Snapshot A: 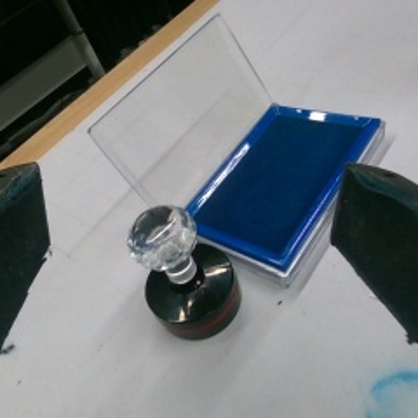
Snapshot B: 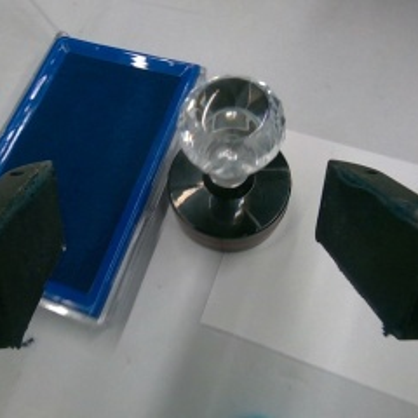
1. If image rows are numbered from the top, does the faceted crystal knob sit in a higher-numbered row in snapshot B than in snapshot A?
no
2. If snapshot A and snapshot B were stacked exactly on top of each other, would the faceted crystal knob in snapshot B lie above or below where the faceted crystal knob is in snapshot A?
above
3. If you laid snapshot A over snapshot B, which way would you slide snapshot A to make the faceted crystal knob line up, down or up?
up
